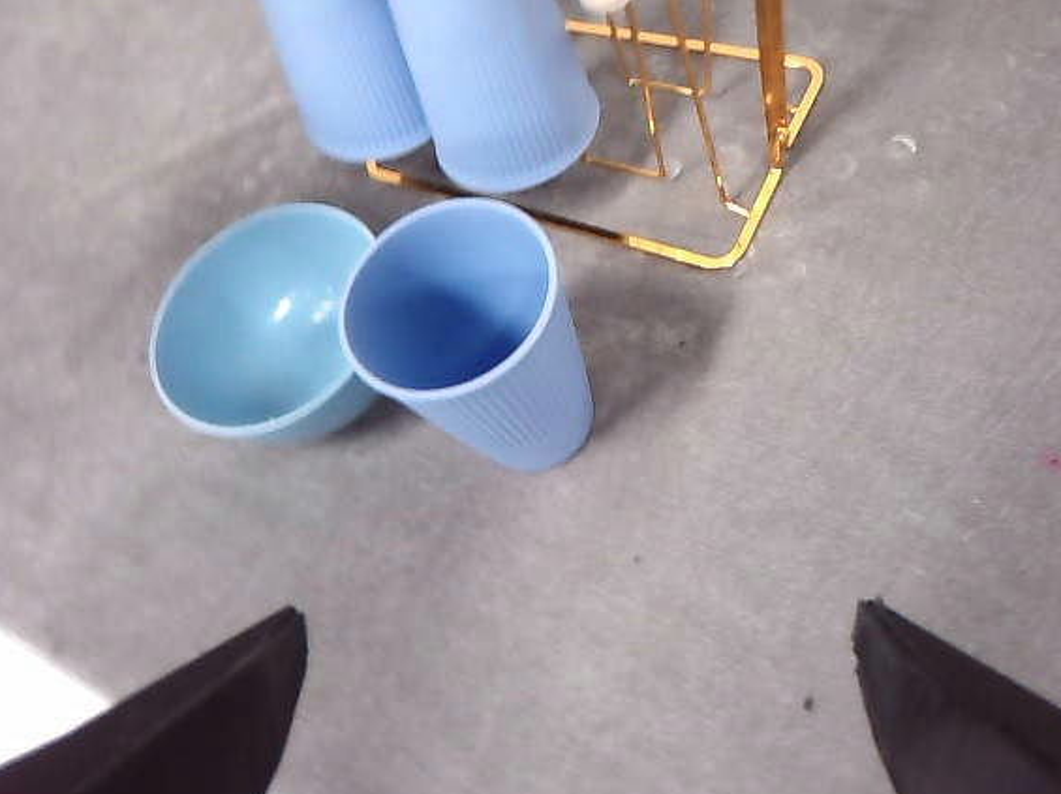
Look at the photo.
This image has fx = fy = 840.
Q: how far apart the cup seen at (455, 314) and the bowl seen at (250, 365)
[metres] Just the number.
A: 0.138
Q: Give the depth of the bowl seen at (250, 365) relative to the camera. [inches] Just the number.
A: 16.8
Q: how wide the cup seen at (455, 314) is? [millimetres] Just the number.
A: 99
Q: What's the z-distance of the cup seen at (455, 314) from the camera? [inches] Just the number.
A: 13.8
